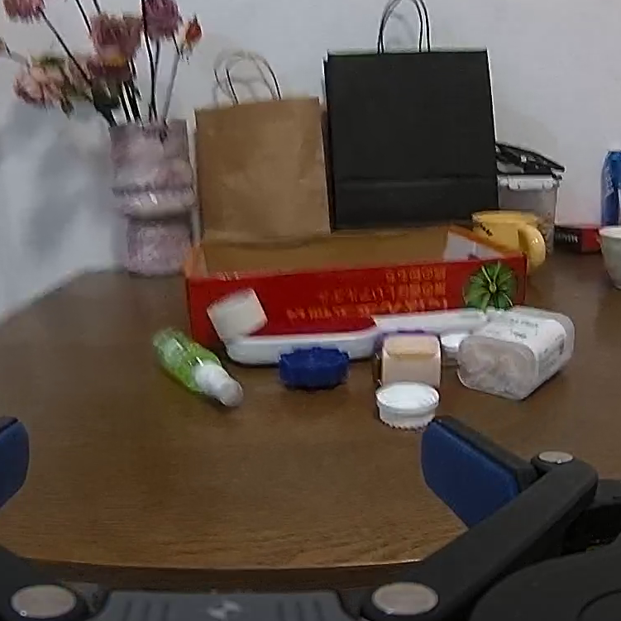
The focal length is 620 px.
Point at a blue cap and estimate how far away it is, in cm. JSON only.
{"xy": [305, 369], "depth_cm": 45.4}
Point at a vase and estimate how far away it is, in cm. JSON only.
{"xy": [149, 156], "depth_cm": 92.7}
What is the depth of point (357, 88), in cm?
88.7
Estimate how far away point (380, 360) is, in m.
0.448
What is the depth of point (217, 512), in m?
0.306
